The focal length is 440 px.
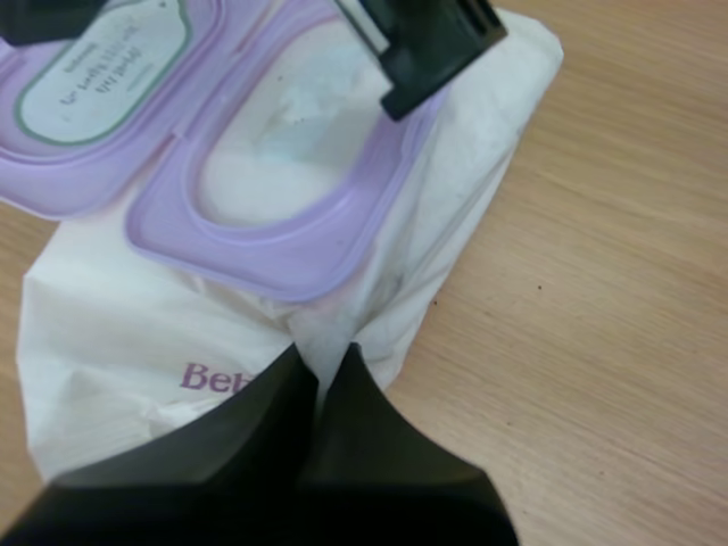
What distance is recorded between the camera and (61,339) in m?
0.129

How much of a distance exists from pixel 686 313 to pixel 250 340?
0.178 metres

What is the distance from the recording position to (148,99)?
136 mm

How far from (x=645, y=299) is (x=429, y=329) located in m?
0.095

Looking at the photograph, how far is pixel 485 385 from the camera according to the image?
172mm

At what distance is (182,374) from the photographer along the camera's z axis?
12.8 cm

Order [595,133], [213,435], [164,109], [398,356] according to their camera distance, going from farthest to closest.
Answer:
[595,133]
[398,356]
[164,109]
[213,435]

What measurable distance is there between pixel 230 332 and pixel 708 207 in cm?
22.1

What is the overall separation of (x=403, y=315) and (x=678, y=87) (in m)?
0.209

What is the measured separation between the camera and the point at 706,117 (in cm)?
23.0

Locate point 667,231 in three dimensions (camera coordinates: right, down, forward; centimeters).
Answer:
(13.6, -1.9, 20.1)

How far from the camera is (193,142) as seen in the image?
0.126m

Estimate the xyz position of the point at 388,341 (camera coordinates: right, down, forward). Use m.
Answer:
(0.006, 0.025, 0.158)

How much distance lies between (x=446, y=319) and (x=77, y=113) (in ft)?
0.479

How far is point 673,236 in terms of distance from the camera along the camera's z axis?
20.1cm

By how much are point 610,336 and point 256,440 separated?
0.160m

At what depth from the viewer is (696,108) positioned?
0.233m

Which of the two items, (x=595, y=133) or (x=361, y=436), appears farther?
(x=595, y=133)

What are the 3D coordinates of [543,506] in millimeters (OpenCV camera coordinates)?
(60, 83, 155)

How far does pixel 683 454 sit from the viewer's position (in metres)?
0.163

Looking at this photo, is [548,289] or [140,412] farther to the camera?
[548,289]

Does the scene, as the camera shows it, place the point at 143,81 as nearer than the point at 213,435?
No

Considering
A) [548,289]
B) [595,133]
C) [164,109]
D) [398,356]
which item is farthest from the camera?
[595,133]
